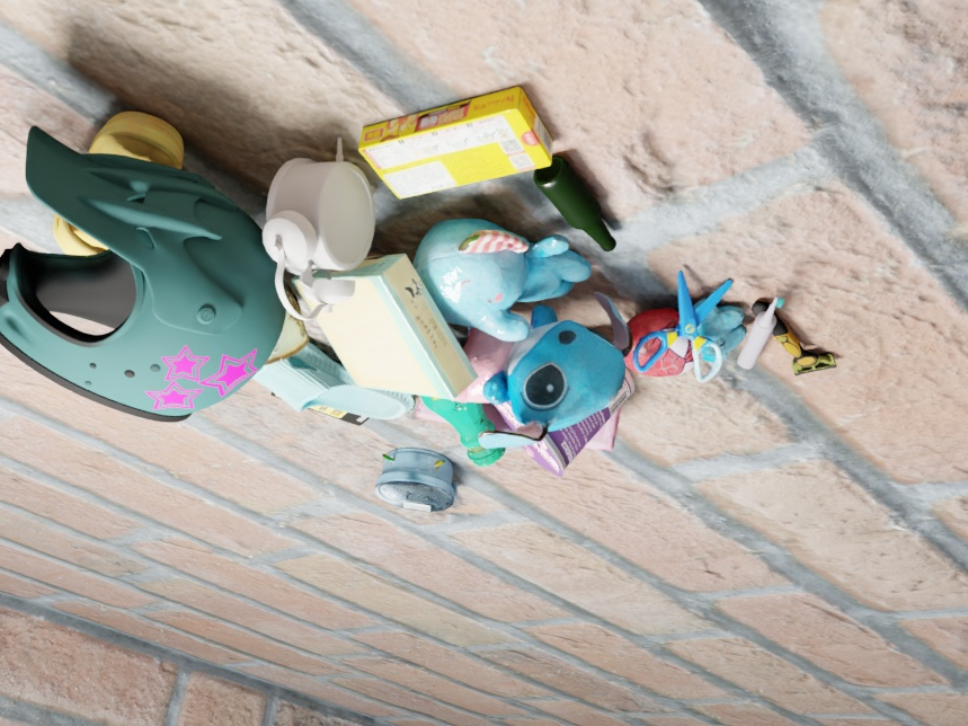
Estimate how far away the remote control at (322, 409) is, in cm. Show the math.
Edges: (277, 397), (368, 419)
Physical size across the view ≈ 12.5 cm
Apparent size = √((368 - 277)² + (419 - 397)²) = 94 px
Focal length ≈ 1030 px
Distance from the camera = focal length × physical size / apparent size = 1030 × 12.5 / 94 = 137.0 cm
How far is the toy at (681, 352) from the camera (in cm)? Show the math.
Edges: (631, 335), (745, 327)
Physical size across the view ≈ 11.8 cm
Apparent size = √((745 - 631)² + (335 - 327)²) = 114 px
Distance from the camera = focal length × physical size / apparent size = 1030 × 11.8 / 114 = 106.6 cm
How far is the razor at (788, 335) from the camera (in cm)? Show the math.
Edges: (757, 299), (820, 370)
Physical size across the view ≈ 9.8 cm
Apparent size = √((820 - 757)² + (370 - 299)²) = 95 px
Distance from the camera = focal length × physical size / apparent size = 1030 × 9.8 / 95 = 106.3 cm
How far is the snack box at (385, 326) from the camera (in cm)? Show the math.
Edges: (364, 260), (450, 399)
Physical size across the view ≈ 16.2 cm
Apparent size = √((450 - 364)² + (399 - 260)²) = 163 px
Distance from the camera = focal length × physical size / apparent size = 1030 × 16.2 / 163 = 102.4 cm
